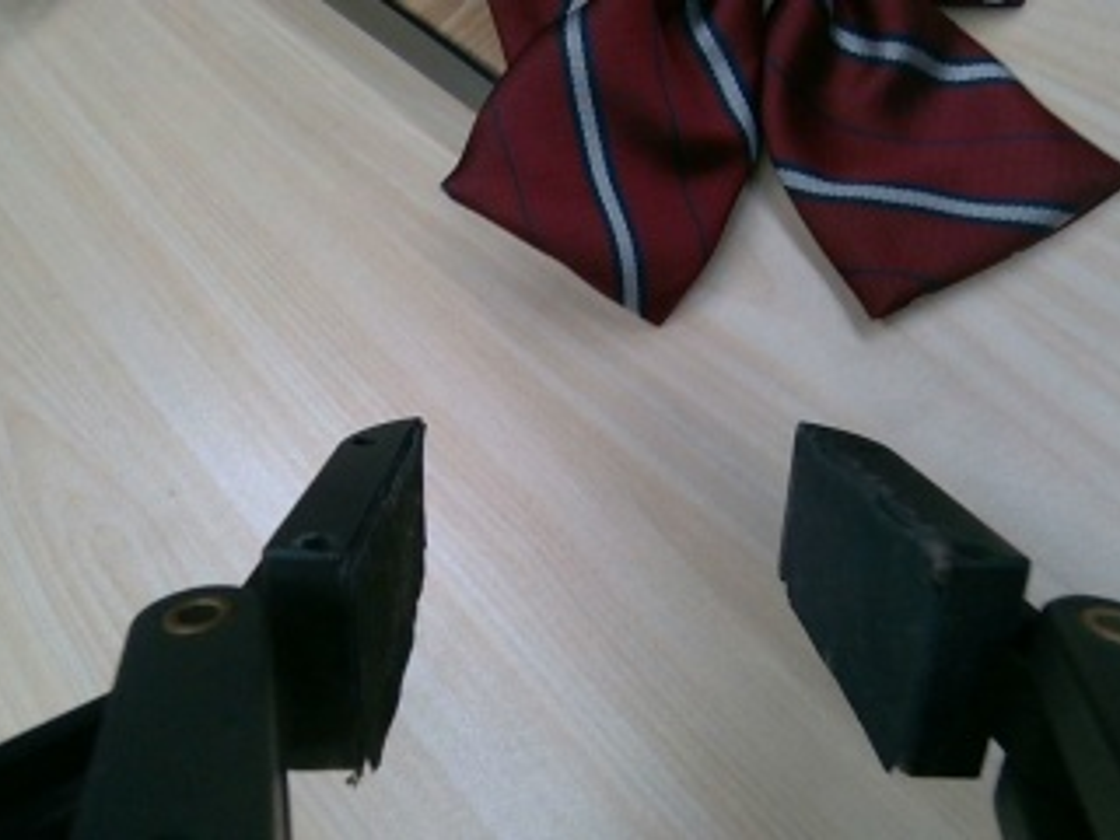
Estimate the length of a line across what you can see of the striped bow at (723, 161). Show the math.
Real span ≈ 14.4 cm
Edge pixels: (460, 161), (1118, 161)
Span in pixels = 1118 − 460 = 658 px
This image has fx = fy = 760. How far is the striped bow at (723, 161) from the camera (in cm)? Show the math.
Distance = focal length × real span ÷ span in pixels = 760 × 14.4 ÷ 658 = 16.6 cm
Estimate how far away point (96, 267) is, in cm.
23.4
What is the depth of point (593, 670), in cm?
17.2
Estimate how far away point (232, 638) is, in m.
0.06
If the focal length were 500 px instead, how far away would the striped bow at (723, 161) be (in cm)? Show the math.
Distance = focal length × real span ÷ span in pixels = 500 × 14.4 ÷ 658 = 10.9 cm
